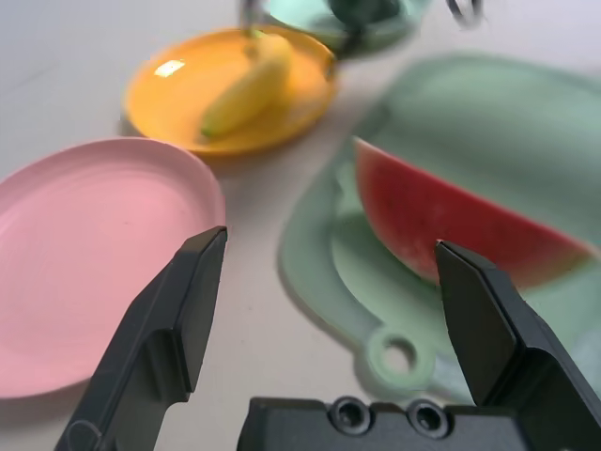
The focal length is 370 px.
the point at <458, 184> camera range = 28 cm
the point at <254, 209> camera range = 28 cm
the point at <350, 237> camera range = 25 cm
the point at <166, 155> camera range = 30 cm
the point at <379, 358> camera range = 20 cm
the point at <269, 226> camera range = 27 cm
